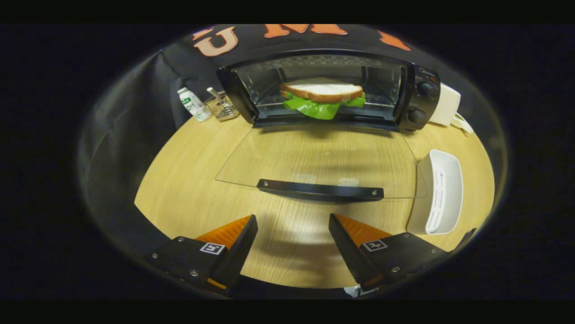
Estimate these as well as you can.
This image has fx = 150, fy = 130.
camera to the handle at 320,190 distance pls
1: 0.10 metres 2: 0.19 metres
2
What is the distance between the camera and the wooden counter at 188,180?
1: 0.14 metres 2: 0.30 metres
2
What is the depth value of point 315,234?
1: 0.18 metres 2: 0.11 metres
1
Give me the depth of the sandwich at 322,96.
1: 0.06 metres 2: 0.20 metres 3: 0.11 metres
2
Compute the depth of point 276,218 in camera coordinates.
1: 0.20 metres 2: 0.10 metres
1
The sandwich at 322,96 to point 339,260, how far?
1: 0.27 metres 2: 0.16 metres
1
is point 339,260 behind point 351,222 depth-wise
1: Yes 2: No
1
